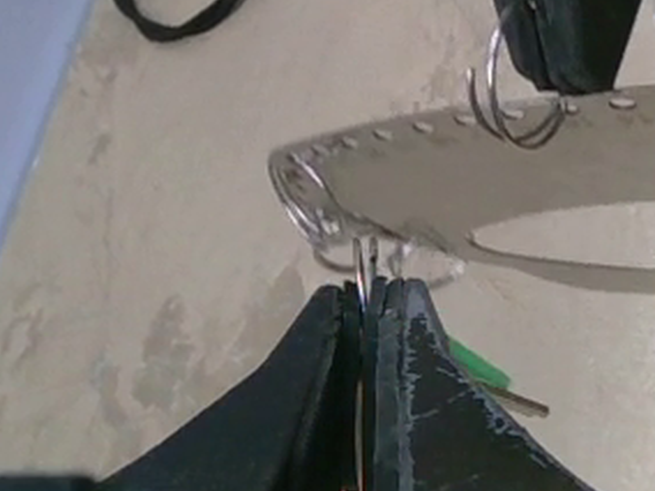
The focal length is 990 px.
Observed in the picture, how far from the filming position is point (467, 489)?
79 millimetres

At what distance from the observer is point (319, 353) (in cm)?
11.4

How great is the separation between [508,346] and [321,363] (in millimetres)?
322

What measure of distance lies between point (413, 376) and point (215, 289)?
44.7cm

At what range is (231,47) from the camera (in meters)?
0.620

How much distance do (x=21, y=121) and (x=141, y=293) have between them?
226 mm

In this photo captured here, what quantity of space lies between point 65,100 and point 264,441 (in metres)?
0.664

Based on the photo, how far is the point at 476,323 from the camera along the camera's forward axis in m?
0.437

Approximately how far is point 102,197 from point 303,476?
579mm

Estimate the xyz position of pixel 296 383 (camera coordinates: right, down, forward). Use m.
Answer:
(-0.003, 0.014, 0.105)

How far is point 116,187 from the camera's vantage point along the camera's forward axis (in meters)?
0.641

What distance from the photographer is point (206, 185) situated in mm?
585

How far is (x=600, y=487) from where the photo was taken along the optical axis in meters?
0.377

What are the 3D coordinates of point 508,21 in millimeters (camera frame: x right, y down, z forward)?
(27, -33, 143)

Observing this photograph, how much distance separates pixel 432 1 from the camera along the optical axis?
0.526 m

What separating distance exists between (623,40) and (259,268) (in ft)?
1.310

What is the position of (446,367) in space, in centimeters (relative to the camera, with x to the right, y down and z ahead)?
(1.3, 1.3, 11.0)

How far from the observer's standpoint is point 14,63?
29.08 inches
